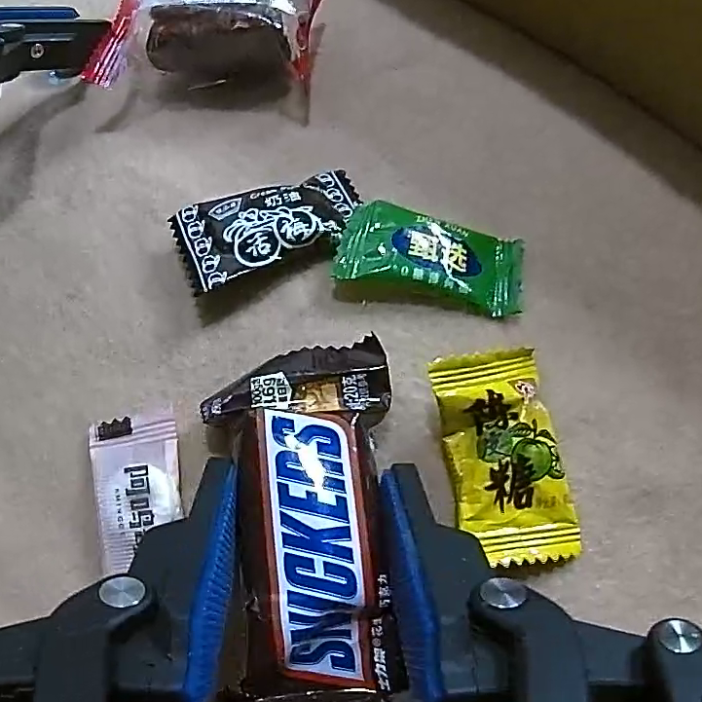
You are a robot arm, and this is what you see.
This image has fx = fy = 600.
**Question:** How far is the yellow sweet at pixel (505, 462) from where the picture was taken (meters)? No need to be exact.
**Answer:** 0.12 m.

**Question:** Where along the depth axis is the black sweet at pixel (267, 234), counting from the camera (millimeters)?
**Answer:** 147 mm.

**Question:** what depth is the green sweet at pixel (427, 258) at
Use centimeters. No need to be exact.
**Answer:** 14 cm.

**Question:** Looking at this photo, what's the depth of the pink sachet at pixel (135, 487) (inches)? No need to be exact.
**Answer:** 5 in.

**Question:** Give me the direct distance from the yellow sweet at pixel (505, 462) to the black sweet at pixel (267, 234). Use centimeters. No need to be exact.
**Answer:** 8 cm.

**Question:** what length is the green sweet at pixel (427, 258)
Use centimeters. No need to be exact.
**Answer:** 5 cm.

